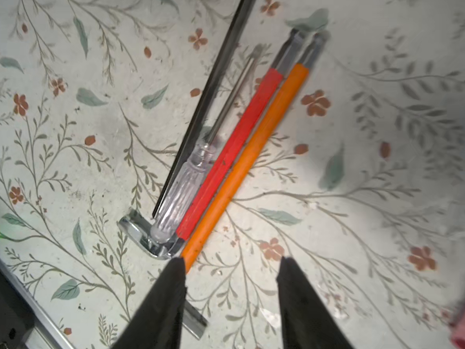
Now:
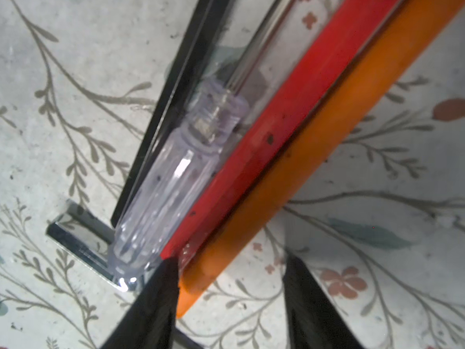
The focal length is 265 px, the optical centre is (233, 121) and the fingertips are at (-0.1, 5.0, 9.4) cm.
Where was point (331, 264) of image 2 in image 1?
[264, 238]
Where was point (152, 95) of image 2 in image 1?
[176, 148]
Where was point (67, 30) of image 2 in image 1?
[142, 122]
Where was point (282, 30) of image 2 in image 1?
[228, 118]
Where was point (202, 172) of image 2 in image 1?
[195, 182]
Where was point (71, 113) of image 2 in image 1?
[138, 159]
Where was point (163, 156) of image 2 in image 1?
[178, 175]
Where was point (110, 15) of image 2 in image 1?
[161, 115]
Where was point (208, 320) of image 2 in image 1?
[200, 286]
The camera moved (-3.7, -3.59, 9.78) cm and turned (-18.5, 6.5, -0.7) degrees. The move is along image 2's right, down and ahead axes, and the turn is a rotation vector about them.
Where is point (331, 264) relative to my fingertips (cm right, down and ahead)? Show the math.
Match in image 1: (264, 238)
Lens distortion: small
Corrected for the turn = (264, 238) rotated by (18.5, -6.5, 0.7) degrees = (231, 145)
Shift in y = 145 - 264 = -119 px
Pixels from centre = 145 - 121 = 24 px
Depth = (focal length × move down - pixels from centre × move ahead) / shift = (265 × (-3.59) - 24 × 9.78) / (-119) = (-951.35 - 234.72) / (-119) = -1186.07 / (-119) = 10.0 cm
Right of the camera ≈ 3.7 cm
Down from the camera ≈ 5.1 cm
Offset = (right, down, depth) - fingertips = (3.7, 5.1, 10.0) - (-0.1, 5.0, 9.4) = (3.8, 0.1, 0.6) cm
Is that point where the fingertips would close? maybe
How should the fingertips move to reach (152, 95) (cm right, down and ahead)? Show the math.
Match in image 1: (176, 148)
Lens distortion: small, but non-square pixels can throw off triangulation
Estimated depth ≈ 8.9 cm
Right of the camera = (x - centre x) × depth / focal length = (152 - 233) × 8.9 / 265 = -2.7 cm
Down from the camera = (y - centre y) × depth / focal length = (95 - 121) × 8.9 / 265 = -0.9 cm
Offset = (right, down, depth) - fingertips = (-2.7, -0.9, 8.9) - (-0.1, 5.0, 9.4) = (-2.6, -5.9, -0.5) cm
Is that point where the fingertips would close? no
